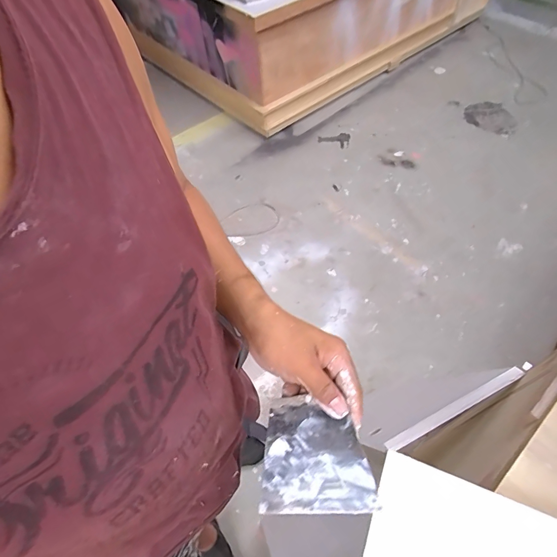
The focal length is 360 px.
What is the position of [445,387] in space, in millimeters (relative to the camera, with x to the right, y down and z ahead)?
(607, 396, 1307)

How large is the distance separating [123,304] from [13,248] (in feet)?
0.240

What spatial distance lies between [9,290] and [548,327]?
1780 mm

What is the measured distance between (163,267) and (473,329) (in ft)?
5.242

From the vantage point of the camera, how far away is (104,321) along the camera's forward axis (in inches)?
8.46

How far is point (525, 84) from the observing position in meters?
1.941

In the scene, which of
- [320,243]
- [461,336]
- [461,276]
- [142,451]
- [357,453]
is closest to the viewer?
[142,451]

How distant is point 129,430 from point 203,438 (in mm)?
86

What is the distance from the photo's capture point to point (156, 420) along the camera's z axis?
26.5 centimetres

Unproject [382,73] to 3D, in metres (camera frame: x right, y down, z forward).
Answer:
(0.671, -1.331, 2.338)

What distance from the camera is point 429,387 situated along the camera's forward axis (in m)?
1.327

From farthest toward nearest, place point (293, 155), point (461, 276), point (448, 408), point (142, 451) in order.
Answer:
point (293, 155) > point (461, 276) > point (448, 408) > point (142, 451)

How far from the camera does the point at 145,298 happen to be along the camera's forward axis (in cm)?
24.3

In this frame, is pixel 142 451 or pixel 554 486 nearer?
pixel 142 451

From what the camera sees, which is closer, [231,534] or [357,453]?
[357,453]

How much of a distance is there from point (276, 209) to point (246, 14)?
917 millimetres

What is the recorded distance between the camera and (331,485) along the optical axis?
31.9 cm

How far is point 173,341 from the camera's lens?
0.279 m

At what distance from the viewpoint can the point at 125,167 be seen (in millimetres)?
229

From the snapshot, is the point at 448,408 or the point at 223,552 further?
the point at 223,552

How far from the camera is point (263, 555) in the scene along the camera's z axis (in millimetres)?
1171

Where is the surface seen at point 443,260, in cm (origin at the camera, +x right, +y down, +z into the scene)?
(76.0, -8.3, 166.4)

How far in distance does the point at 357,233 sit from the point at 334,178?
381 millimetres
